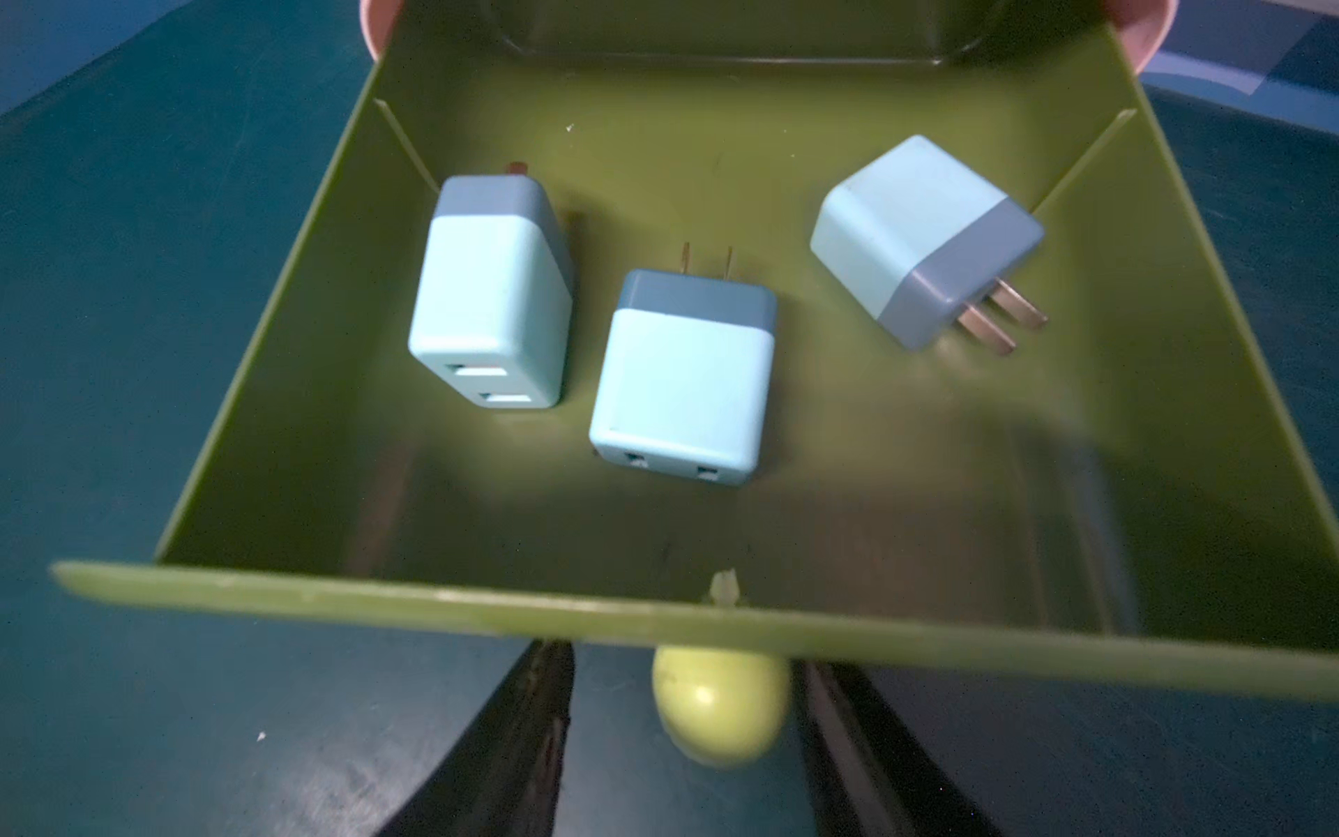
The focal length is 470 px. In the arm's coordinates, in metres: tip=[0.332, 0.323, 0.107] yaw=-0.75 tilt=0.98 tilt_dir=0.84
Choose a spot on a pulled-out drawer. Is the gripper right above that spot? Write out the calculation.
Pulled-out drawer: pixel (291, 377)
Where the gripper would land: (685, 687)
Gap right in the image ≈ -0.089 m
Gap up in the image ≈ 0.053 m
Image right, in the arm's axes = (cos(yaw), sin(yaw)) = (cos(-0.75), sin(-0.75)) = (0.732, -0.682)
Image up, in the arm's axes = (-sin(yaw), cos(yaw)) = (0.682, 0.732)
Move = gap right × image right + gap up × image up = -0.089 × (0.732, -0.682) + 0.053 × (0.682, 0.732) = (-0.029, 0.099) m
Goal = tip + move = (0.332, 0.323) + (-0.029, 0.099) = (0.303, 0.422) m
Length of the move = √((-0.029)² + 0.099²) = 0.103 m
Lined up (within 0.02 m)? 0.103 ≥ 0.02, so no
